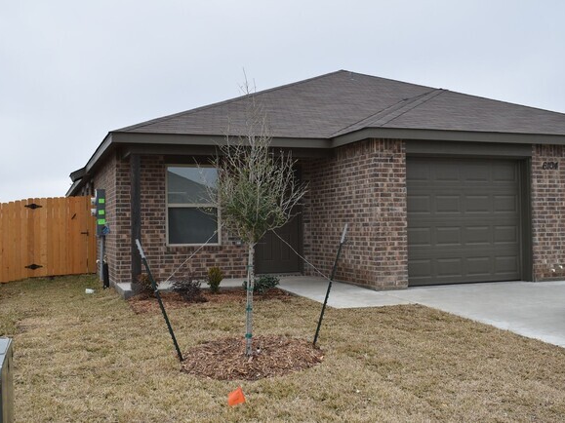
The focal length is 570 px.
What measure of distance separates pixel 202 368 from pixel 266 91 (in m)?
9.79

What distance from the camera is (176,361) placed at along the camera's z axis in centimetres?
572

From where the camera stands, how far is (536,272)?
11100mm

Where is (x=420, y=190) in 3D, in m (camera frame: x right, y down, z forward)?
(2.56, -0.39, 10.57)

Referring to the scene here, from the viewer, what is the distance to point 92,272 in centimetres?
1487

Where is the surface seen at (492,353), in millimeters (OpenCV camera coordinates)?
(2188, 1481, 5939)

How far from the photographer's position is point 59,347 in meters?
6.51

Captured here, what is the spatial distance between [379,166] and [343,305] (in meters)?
2.76

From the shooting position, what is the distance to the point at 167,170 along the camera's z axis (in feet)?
38.1

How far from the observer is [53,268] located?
14.4 metres

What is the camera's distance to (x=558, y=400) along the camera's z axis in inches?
180

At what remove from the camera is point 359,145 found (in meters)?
10.5

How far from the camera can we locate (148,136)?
398 inches

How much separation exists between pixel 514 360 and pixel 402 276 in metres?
4.53

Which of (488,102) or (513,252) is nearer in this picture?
(513,252)

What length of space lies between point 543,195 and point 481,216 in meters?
1.37

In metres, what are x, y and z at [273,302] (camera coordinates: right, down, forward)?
(-0.14, 1.46, 9.10)

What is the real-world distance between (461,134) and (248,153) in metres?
3.88

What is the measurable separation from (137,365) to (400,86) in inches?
479

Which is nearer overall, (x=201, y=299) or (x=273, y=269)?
(x=201, y=299)

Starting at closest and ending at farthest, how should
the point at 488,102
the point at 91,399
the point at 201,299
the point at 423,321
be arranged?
the point at 91,399 < the point at 423,321 < the point at 201,299 < the point at 488,102

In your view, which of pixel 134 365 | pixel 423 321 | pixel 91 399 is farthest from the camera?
pixel 423 321

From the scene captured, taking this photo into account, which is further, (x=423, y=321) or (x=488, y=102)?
(x=488, y=102)
